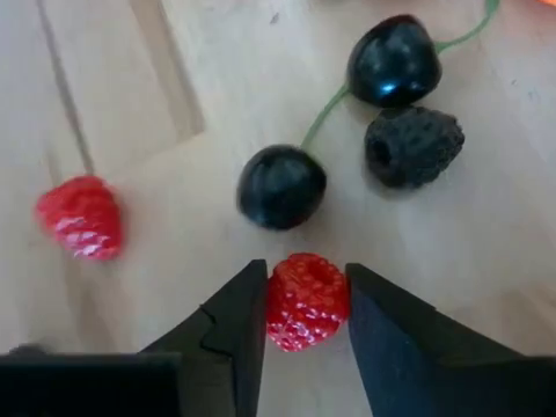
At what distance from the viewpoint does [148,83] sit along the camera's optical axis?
0.426 feet

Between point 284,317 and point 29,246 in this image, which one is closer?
point 284,317

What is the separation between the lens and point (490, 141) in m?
0.111

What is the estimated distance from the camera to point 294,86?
0.122 m

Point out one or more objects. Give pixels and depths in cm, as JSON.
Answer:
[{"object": "bumpy red raspberry", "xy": [306, 301], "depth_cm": 9.3}]

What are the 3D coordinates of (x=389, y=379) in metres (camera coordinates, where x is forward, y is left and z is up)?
(0.074, -0.022, -0.034)

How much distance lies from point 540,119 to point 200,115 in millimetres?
104

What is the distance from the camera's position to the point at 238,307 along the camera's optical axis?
0.248ft

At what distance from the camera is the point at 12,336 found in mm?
127

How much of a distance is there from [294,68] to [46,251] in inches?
4.15

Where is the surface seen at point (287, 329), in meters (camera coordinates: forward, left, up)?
(0.096, -0.002, -0.031)

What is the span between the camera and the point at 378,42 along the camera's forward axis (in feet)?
0.336

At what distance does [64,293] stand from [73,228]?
0.102 feet

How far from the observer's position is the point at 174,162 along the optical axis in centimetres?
12.5

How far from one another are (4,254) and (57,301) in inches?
1.10

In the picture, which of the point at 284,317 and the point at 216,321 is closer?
the point at 216,321

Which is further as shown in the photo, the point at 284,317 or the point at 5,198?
the point at 5,198

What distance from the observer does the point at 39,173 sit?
5.21 inches
